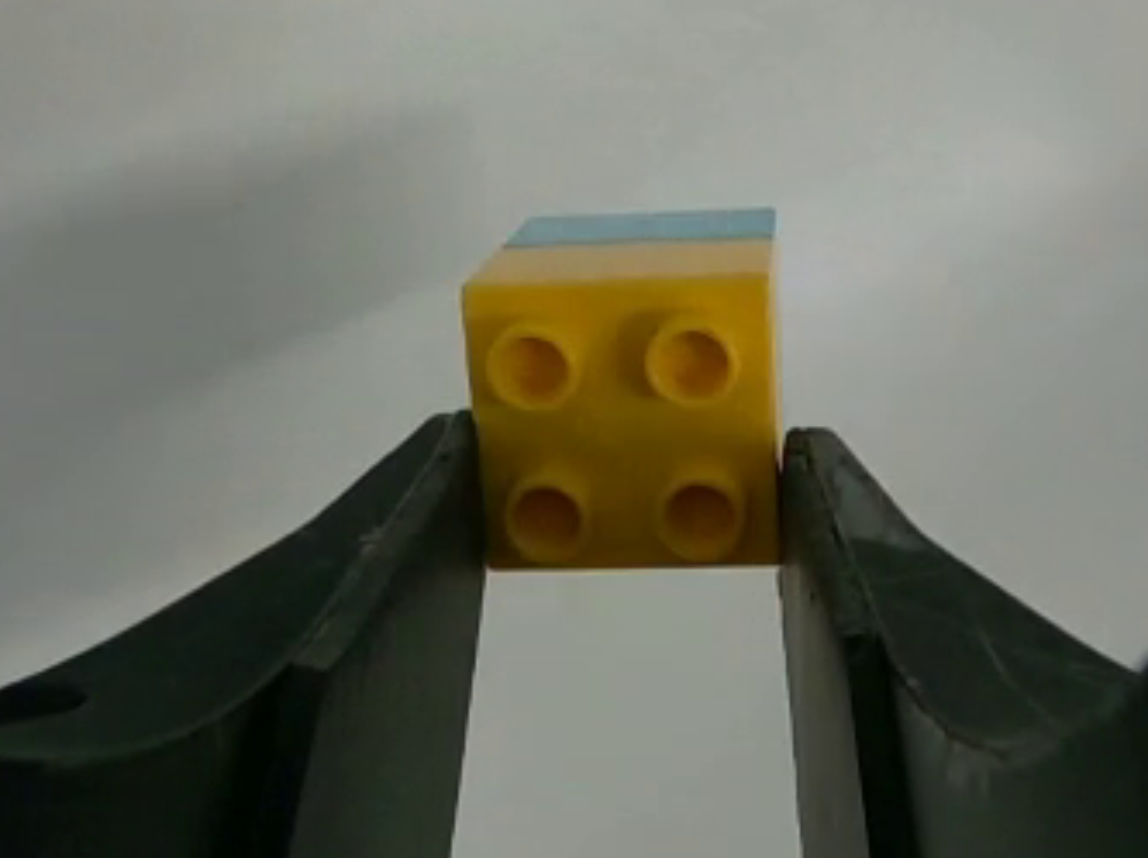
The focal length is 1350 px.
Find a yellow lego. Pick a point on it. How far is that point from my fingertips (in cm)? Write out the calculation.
Where the fingertips would meet: at (628, 453), depth ≈ 14.9 cm
Yellow lego: at (622, 370), depth ≈ 13.9 cm
Ahead = object depth − fingertip depth = 13.9 − 14.9 = -1.0 cm
Right of the fingertips ≈ 0.0 cm
Down from the fingertips ≈ -1.0 cm
Total distance = √(ahead² + right² + down²) = √((-1.0)² + 0.0² + (-1.0)²) = 1.4 cm
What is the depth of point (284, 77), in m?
0.233
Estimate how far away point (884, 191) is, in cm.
28.4
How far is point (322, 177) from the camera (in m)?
0.241
